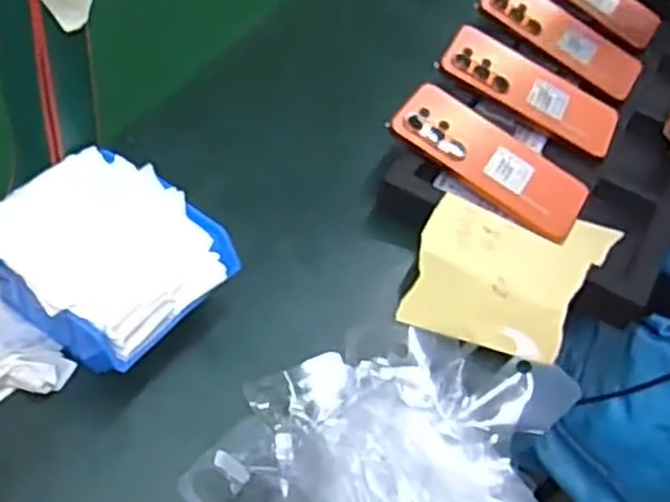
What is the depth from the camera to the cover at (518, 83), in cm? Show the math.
Edges: (450, 43), (611, 140)
Real span across the view: about 17.7 cm
Span in pixels = sqrt((611 - 450)^2 + (140 - 43)^2) = 188 px
Focal length: about 770 px
Depth = focal length * real span / span in pixels = 770 * 17.7 / 188 = 72.5 cm
